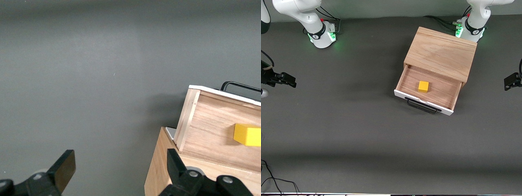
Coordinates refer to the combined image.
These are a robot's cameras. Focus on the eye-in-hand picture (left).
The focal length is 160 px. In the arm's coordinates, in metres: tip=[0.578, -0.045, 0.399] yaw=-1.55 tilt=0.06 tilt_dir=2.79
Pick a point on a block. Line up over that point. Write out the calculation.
Block: pixel (248, 135)
Going straight down, the gripper lands at: (131, 100)
Offset right in the image ≈ 0.299 m
Offset up in the image ≈ -0.064 m
Image right, in the arm's axes = (cos(yaw), sin(yaw)) = (cos(-1.55), sin(-1.55)) = (0.021, -1.000)
Image up, in the arm's axes = (-sin(yaw), cos(yaw)) = (1.000, 0.021)
Move = offset right * image right + offset up * image up = 0.299 * (0.021, -1.000) + (-0.064) * (1.000, 0.021) = (-0.058, -0.300) m
Target = tip + move = (0.578, -0.045) + (-0.058, -0.300) = (0.520, -0.345) m
Length of the move = sqrt((-0.058)^2 + (-0.300)^2) = 0.306 m
Lined up already (within 0.02 m)? 0.306 >= 0.02, so no
